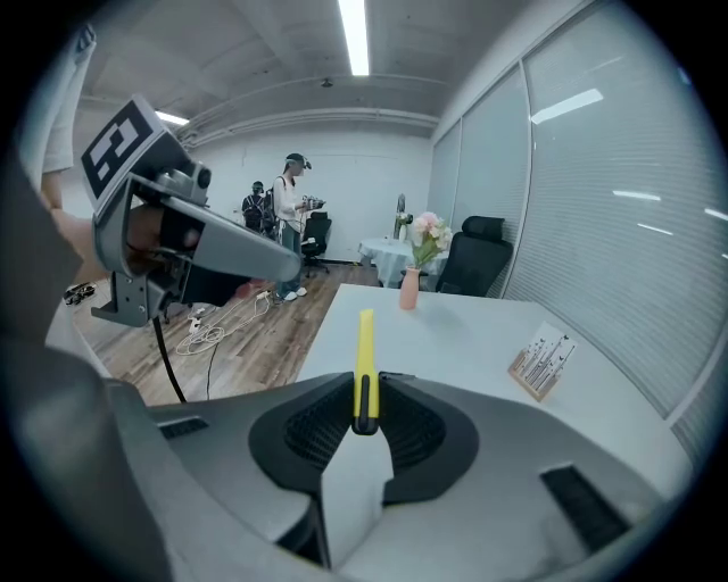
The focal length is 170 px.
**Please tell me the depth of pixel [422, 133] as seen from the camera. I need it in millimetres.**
2623

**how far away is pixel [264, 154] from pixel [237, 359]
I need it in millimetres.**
4160

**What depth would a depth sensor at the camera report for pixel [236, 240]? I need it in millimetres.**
90

